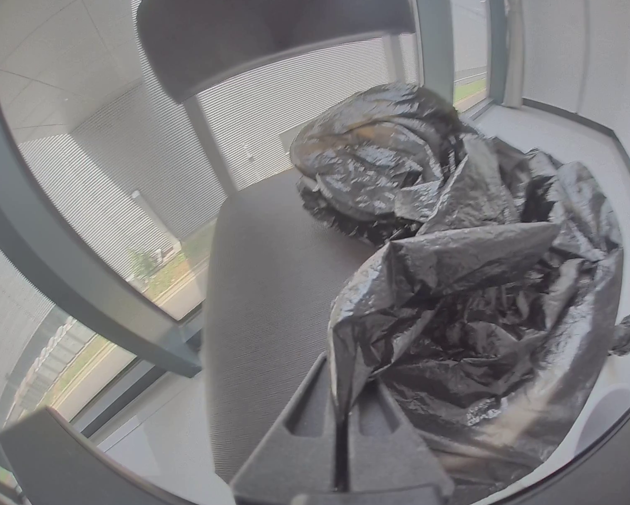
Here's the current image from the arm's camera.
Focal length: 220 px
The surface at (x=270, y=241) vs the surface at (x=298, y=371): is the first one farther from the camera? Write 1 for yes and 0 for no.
1

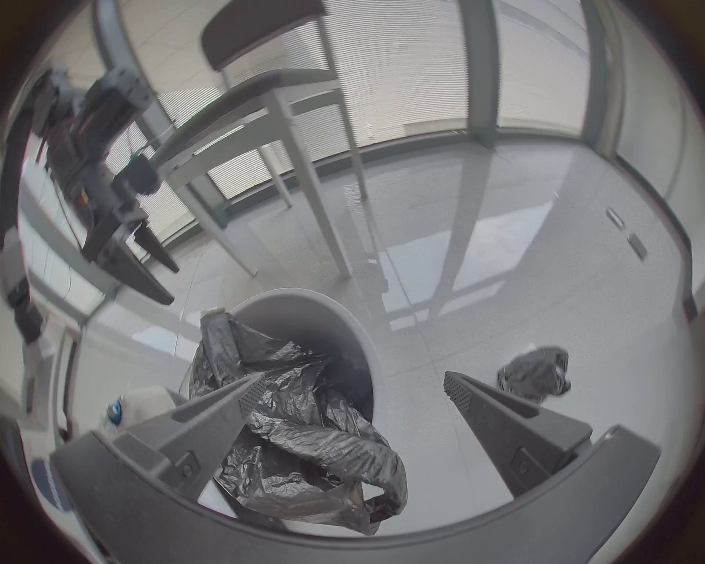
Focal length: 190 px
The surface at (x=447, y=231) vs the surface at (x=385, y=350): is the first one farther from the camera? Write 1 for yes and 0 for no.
1

